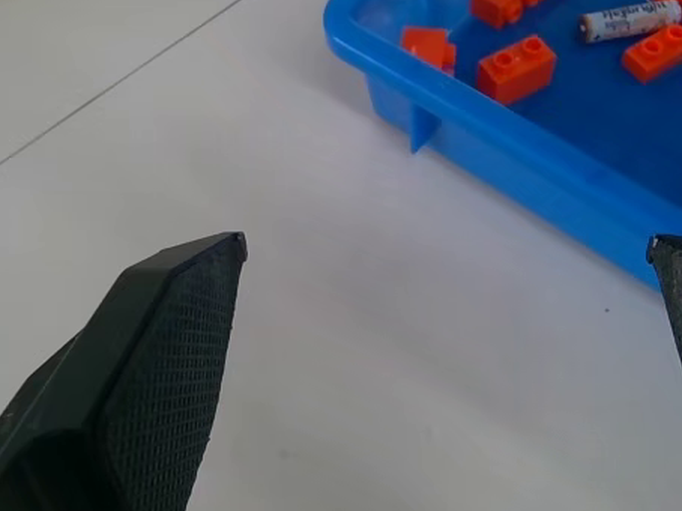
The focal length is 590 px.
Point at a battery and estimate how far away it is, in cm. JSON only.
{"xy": [649, 17], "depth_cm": 26.5}
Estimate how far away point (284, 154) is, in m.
0.255
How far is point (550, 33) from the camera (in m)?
0.276
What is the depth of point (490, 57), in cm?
25.2
